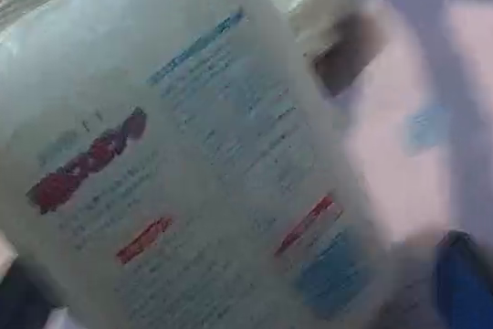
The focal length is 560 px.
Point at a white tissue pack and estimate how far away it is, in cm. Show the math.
Position in the image: (190, 175)
Edge pixels: (32, 264), (303, 54)
Apparent span = √((303 - 32)² + (264 - 54)²) = 343 px
True span ≈ 5.5 cm
Distance = focal length × true span / apparent span = 560 × 5.5 / 343 = 9.0 cm
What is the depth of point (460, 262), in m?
0.096
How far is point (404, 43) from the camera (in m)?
0.183
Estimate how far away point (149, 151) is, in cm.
8.2
